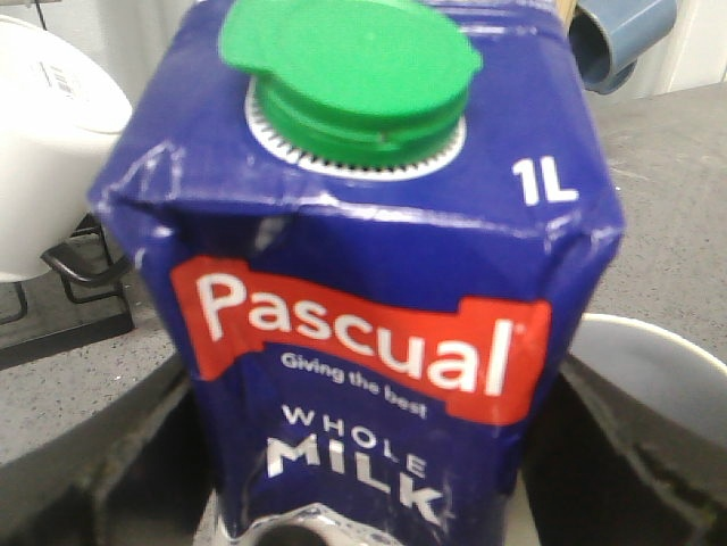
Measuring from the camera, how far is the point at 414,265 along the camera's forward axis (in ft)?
0.203

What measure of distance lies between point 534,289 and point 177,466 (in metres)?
0.046

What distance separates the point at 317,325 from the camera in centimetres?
7.1

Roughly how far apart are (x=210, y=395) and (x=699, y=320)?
362mm

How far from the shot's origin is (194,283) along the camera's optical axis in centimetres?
6.8

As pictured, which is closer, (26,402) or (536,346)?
(536,346)

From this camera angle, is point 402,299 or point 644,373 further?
point 644,373

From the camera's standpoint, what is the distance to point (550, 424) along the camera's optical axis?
0.082 meters

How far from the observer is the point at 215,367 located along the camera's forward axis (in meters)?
0.078

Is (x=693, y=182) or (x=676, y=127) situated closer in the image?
(x=693, y=182)

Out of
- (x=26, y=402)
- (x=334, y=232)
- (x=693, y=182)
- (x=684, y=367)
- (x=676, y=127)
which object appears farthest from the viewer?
(x=676, y=127)

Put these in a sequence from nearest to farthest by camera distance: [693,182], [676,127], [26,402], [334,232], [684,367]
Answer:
[334,232]
[684,367]
[26,402]
[693,182]
[676,127]

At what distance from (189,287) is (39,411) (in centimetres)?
24.8

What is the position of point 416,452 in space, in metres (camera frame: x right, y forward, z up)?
(0.008, 0.083, -0.030)

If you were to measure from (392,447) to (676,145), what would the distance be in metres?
0.626

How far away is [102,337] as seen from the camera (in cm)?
30.5

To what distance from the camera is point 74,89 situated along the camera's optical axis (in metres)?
0.240

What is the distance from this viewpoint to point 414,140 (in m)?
0.061

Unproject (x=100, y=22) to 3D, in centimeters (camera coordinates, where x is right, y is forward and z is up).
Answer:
(-17.4, 37.4, 15.1)

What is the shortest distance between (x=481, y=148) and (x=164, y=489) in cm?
5.1

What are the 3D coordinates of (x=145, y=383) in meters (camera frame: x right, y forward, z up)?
(-0.034, 0.089, -0.021)

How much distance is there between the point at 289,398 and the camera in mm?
81

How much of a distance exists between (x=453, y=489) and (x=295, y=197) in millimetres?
54
